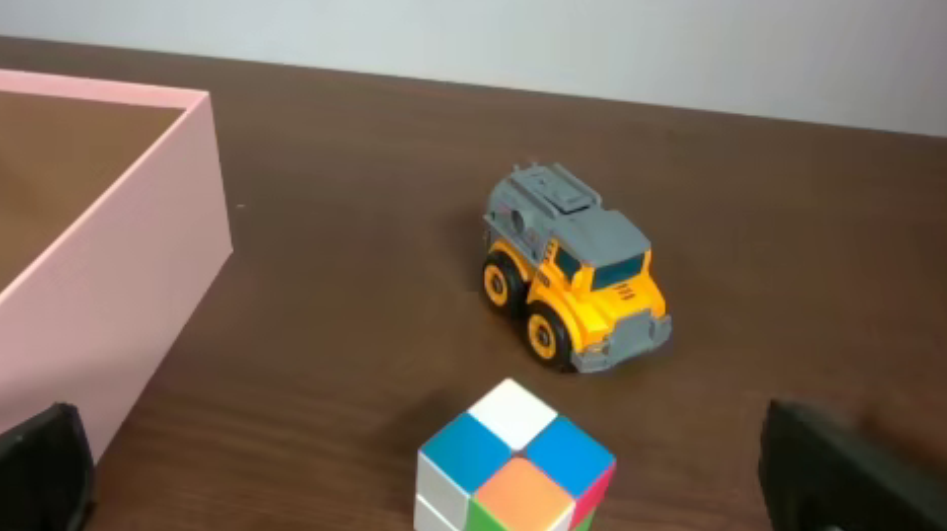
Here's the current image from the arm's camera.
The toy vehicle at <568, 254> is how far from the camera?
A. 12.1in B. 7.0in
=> A. 12.1in
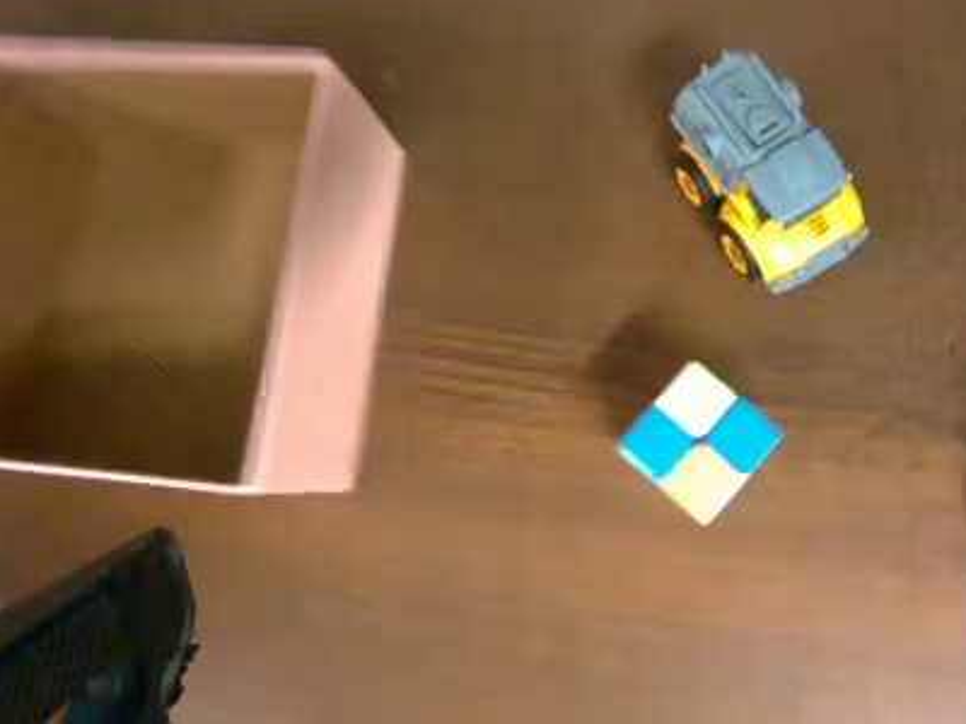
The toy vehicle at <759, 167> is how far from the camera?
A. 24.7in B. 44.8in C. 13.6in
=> C. 13.6in
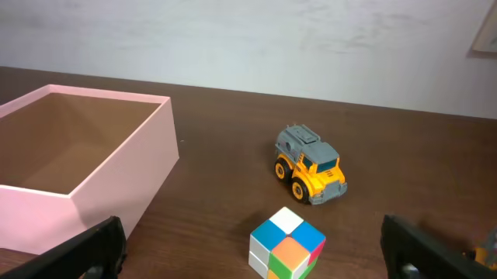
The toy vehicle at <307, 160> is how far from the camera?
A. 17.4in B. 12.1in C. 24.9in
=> B. 12.1in
